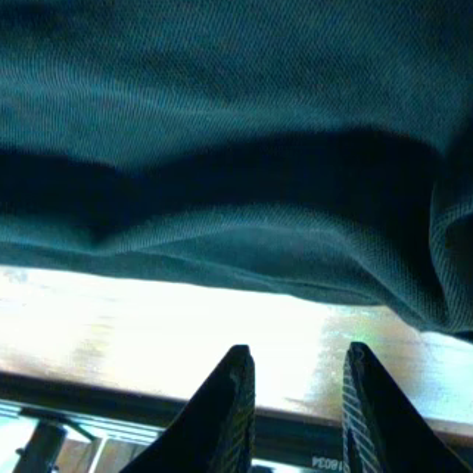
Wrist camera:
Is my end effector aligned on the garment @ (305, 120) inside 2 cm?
No.
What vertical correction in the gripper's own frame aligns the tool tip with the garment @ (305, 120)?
Up by 3.9 cm.
